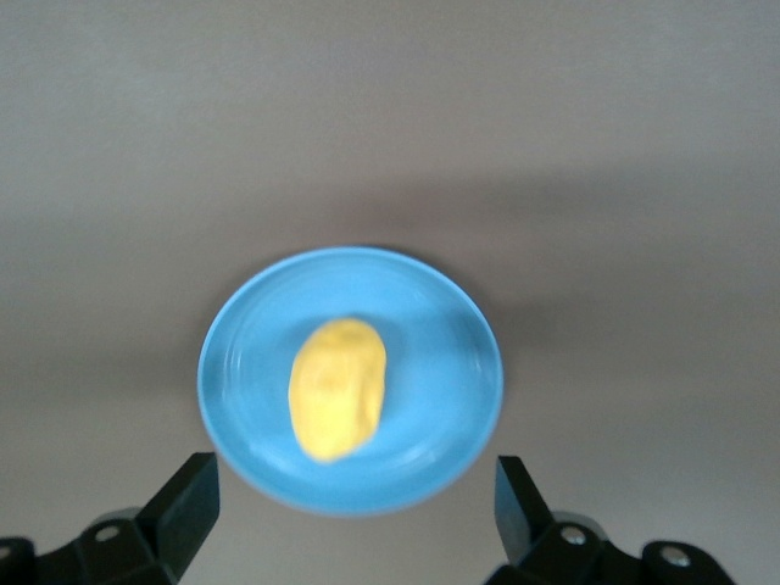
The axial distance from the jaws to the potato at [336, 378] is 115 mm.
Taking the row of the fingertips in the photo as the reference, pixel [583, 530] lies below it.
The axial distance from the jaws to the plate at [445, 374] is 164 mm.
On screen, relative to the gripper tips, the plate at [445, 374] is higher.
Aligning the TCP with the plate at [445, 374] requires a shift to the right.
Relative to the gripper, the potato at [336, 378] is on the left.
